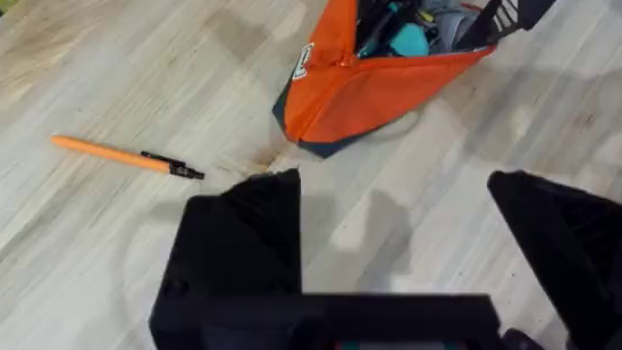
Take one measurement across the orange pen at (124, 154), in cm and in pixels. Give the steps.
Actual size ≈ 14.5 cm
Edges: (51, 139), (202, 172)
Size in pixels = √((202 − 51)² + (172 − 139)²) = 155 px
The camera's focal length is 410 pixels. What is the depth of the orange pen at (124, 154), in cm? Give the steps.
Depth = focal length × actual size / size in pixels = 410 × 14.5 / 155 = 38.4 cm
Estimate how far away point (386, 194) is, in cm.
42.3
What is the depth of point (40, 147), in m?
0.391
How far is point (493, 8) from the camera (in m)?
0.349
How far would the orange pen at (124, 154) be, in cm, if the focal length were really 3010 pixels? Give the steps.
Depth = focal length × actual size / size in pixels = 3010 × 14.5 / 155 = 281.6 cm
